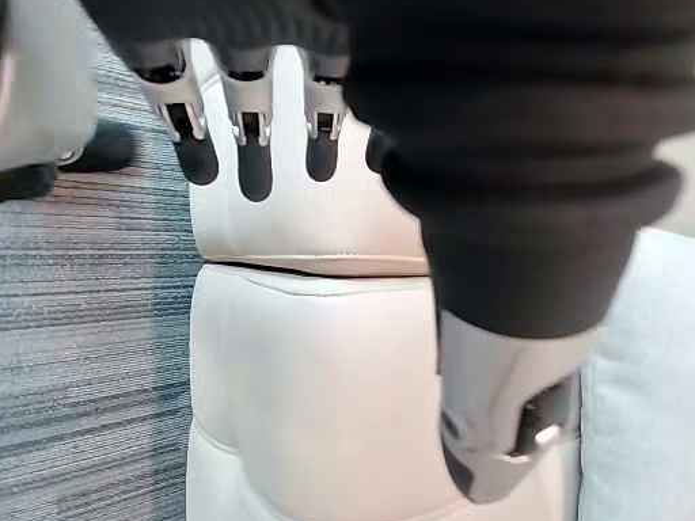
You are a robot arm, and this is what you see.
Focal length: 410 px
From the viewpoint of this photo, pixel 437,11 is 4.6 cm away.
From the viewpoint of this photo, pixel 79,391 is 52.3 cm away.
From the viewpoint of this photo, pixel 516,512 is 39.7 cm away.
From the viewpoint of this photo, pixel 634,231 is 5.6 cm away.
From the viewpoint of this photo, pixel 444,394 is 7.5 cm away.
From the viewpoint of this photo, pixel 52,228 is 50.1 cm away.
